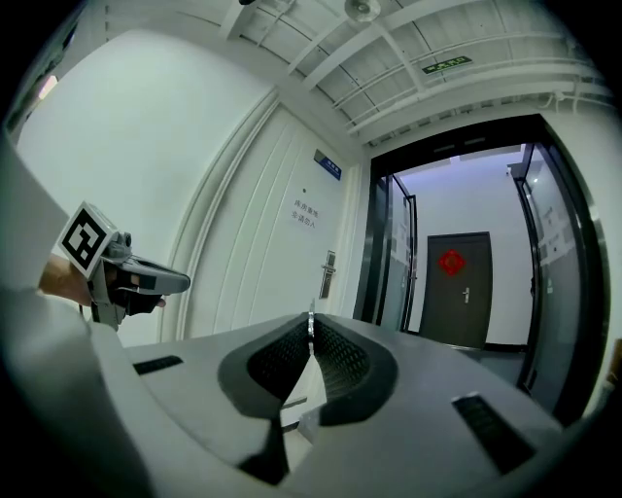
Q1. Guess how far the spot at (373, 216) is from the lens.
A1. 128.5cm.

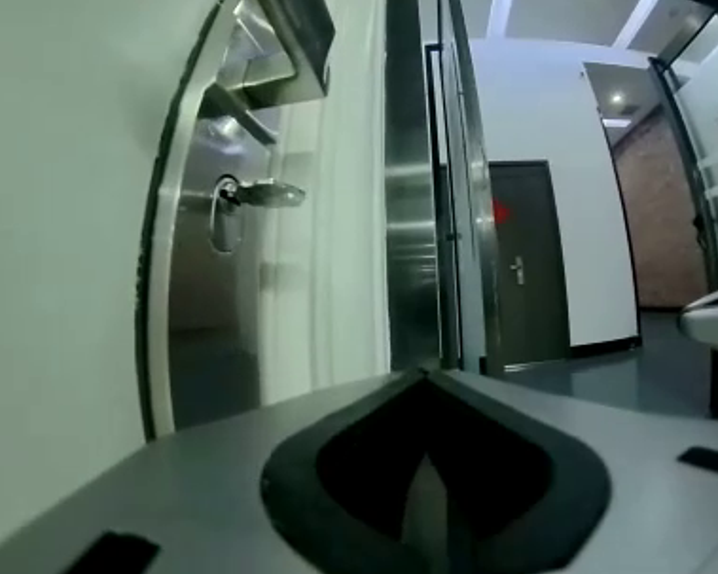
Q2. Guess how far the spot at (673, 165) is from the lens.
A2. 212.0cm.

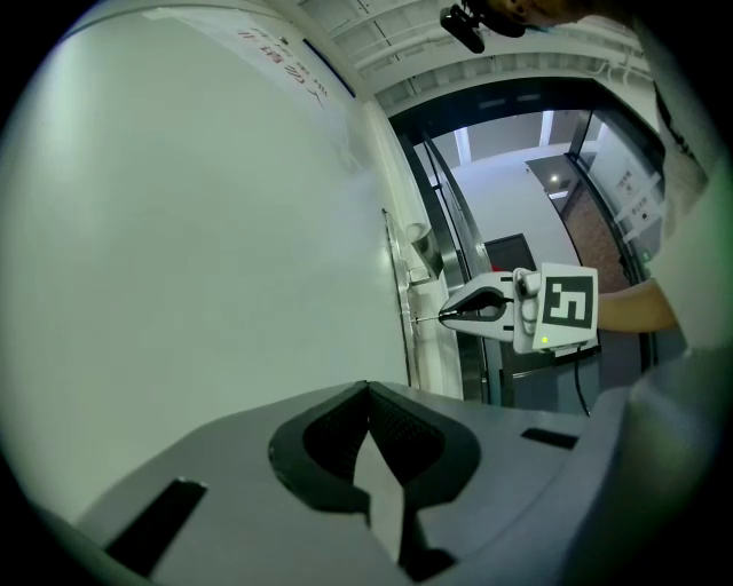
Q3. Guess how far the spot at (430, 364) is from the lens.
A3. 27.6cm.

